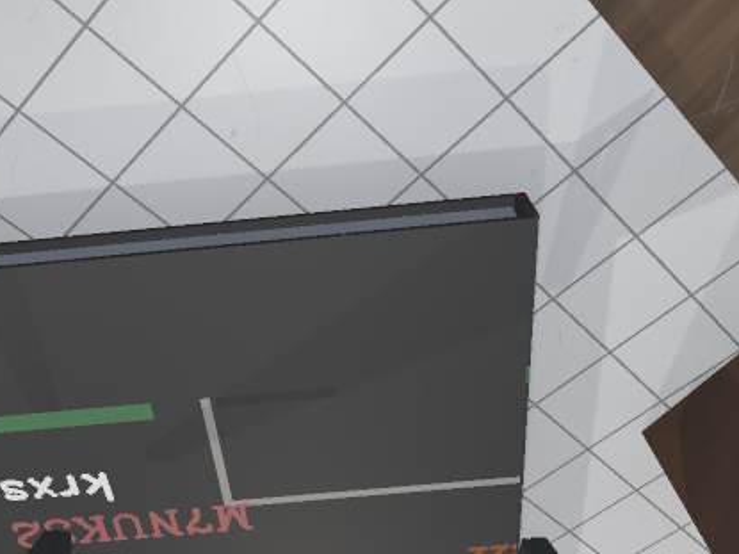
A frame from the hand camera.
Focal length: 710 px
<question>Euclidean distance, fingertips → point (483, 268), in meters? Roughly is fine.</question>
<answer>Close to 0.06 m.</answer>
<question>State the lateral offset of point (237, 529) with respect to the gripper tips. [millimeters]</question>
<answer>Best guess: 13 mm to the left.</answer>
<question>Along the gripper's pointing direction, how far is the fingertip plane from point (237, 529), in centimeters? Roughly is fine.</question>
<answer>1 cm forward.</answer>
